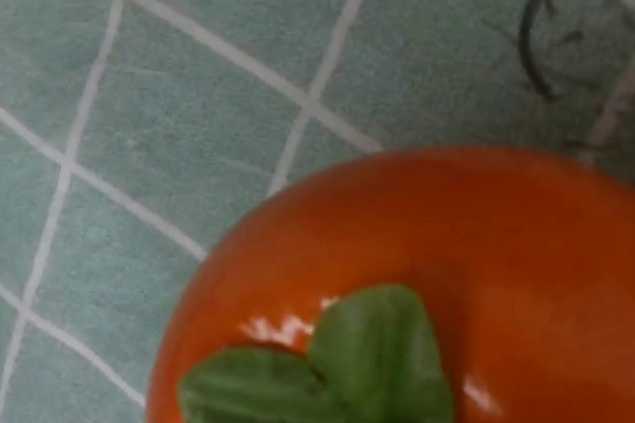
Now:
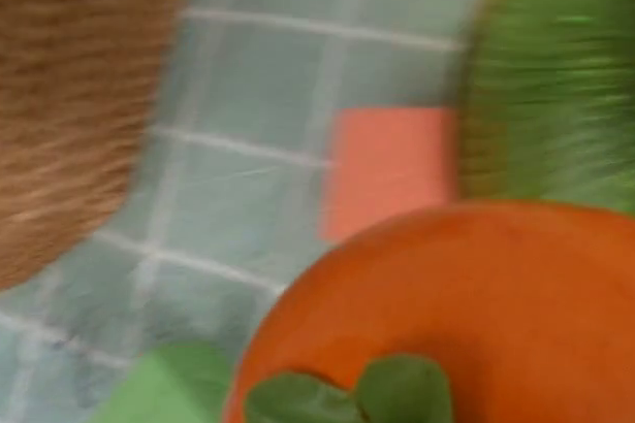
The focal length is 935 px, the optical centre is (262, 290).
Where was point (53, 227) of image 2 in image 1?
out of view
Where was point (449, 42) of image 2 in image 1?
out of view
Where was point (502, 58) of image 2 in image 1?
out of view
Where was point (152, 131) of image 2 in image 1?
out of view
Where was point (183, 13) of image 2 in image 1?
out of view
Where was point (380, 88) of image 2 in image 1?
out of view
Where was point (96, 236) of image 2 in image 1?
out of view
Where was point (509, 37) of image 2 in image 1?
out of view
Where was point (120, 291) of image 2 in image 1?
out of view
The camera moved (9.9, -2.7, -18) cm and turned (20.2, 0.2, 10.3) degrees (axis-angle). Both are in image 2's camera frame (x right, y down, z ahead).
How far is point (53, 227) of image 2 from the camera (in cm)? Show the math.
In image 1: out of view, so can't triangulate
Depth ≈ 31.9 cm
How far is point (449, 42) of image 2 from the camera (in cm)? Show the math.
In image 1: out of view, so can't triangulate
Depth ≈ 27.6 cm
